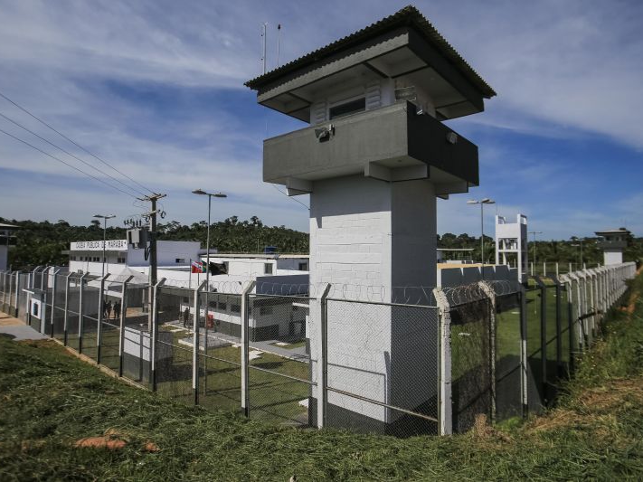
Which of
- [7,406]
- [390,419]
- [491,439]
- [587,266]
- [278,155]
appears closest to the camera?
[491,439]

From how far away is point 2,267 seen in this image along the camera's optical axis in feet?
142

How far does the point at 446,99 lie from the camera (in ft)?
36.6

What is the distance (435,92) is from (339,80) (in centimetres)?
295

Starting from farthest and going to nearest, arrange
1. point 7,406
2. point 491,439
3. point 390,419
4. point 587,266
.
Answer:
point 587,266, point 390,419, point 7,406, point 491,439

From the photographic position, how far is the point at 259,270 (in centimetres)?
3281

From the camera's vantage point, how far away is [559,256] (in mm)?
62349

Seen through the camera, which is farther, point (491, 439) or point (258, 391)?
point (258, 391)

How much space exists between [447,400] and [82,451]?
14.6 ft

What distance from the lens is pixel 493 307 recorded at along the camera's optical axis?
5.83 m

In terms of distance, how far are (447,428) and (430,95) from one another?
9.12 metres

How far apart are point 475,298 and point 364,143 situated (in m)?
4.44

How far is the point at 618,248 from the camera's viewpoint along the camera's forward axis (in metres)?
36.1

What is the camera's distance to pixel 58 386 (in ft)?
20.0

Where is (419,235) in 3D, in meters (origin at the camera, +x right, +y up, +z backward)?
(2.61, 0.15, -9.98)

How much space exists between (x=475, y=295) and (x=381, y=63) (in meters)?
6.01

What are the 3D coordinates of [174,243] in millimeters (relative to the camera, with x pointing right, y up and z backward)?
(-21388, -371, -52959)

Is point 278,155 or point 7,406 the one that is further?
point 278,155

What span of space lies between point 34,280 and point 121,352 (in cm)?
1558

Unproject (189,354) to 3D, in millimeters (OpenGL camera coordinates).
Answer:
(-3856, -3317, -10610)

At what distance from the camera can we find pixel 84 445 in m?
3.93

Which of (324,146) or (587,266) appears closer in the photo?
(324,146)

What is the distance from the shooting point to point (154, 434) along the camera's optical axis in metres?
4.57
